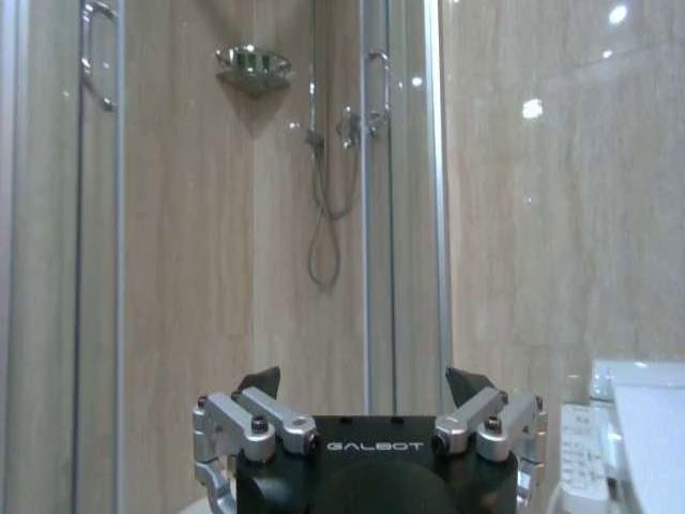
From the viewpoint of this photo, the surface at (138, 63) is 118.9 centimeters away.
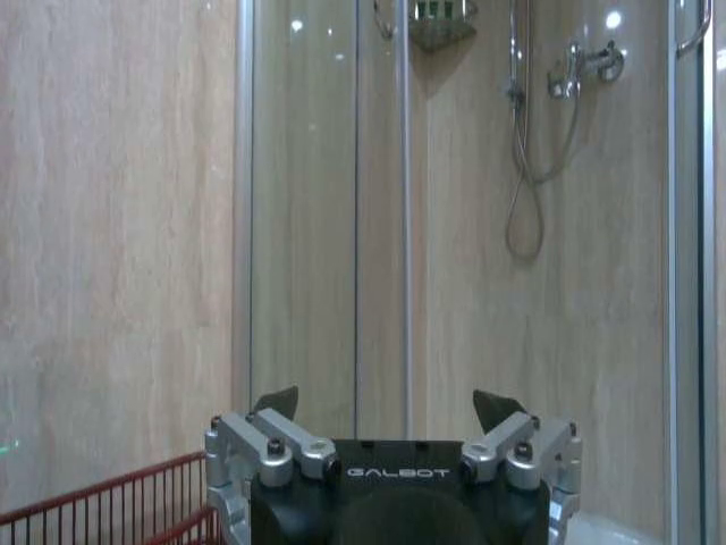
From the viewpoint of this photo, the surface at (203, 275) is 86.6 centimeters away.
